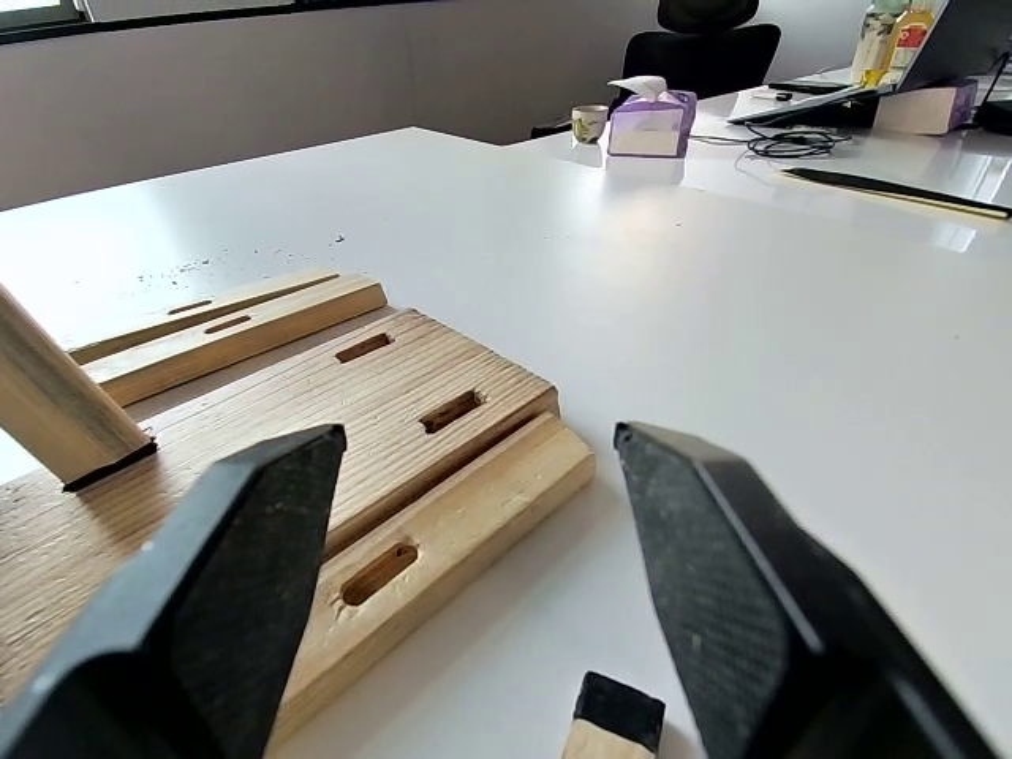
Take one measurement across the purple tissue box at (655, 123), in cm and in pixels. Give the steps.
Real span ~ 10.5 cm
Endpoints: (613, 122), (692, 124)
Span in pixels = sqrt((692 - 613)**2 + (124 - 122)**2) = 79 px
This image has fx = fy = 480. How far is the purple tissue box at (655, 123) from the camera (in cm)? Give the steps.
Distance = focal length * real span / span in pixels = 480 * 10.5 / 79 = 63.8 cm
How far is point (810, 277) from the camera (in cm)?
35.5
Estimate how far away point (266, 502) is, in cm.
7.3
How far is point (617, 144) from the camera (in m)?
0.682
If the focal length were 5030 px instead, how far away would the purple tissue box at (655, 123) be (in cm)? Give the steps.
Distance = focal length * real span / span in pixels = 5030 * 10.5 / 79 = 668.5 cm
